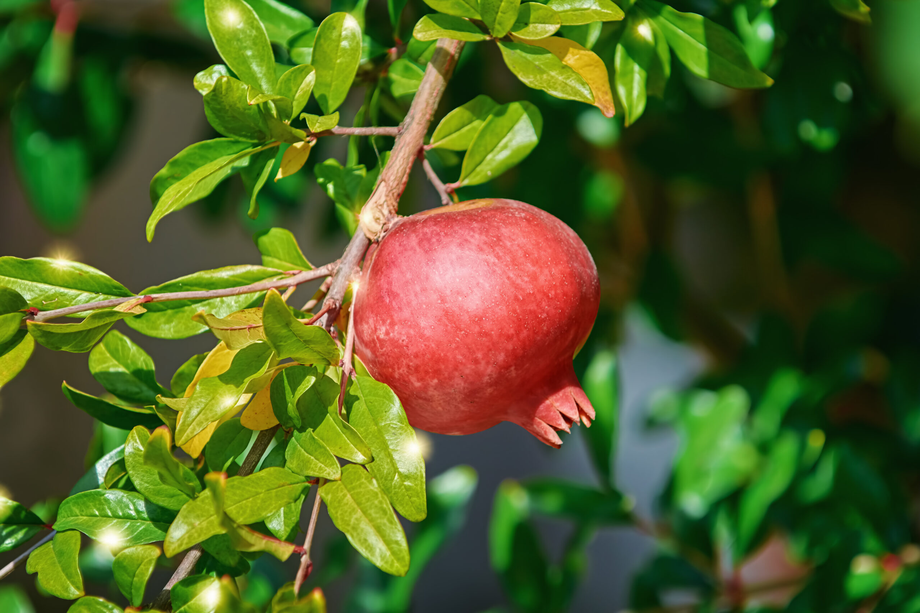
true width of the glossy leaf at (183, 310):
2.1cm
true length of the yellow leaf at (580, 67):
4.7cm
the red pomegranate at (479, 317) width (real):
8.2cm
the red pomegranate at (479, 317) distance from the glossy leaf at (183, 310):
12.1cm
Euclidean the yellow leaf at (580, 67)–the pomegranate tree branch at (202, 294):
16.0cm
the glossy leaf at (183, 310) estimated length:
5.9cm
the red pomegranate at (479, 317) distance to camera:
31.6cm
